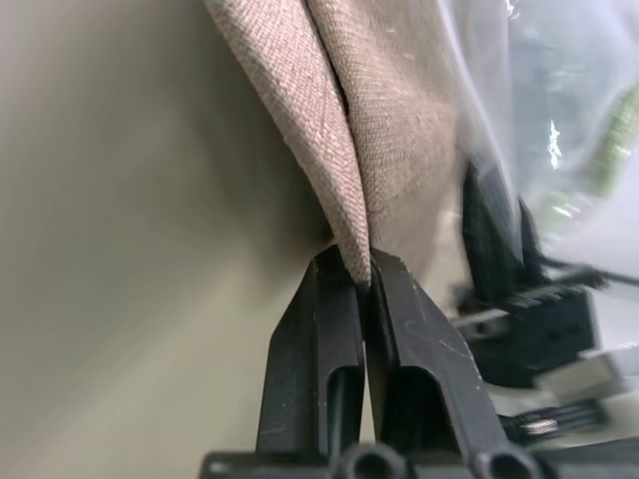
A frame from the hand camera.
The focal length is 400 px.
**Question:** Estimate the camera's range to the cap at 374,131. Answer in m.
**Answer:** About 0.086 m

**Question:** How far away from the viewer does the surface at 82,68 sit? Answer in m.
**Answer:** About 0.103 m

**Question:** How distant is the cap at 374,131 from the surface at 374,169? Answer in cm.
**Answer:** About 0.8 cm

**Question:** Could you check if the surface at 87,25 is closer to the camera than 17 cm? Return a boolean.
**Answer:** True

